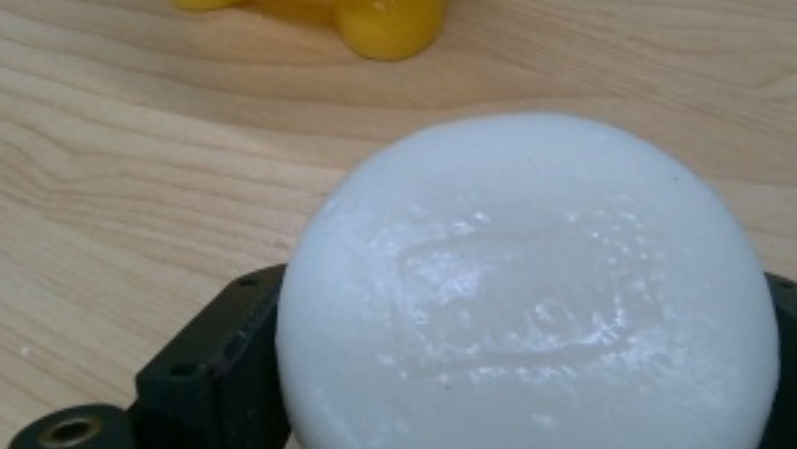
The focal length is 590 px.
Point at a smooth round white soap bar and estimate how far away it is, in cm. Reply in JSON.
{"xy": [529, 355], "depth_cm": 6.9}
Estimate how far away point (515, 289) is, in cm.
7.3
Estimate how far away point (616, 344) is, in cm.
7.0
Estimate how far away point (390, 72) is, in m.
0.159
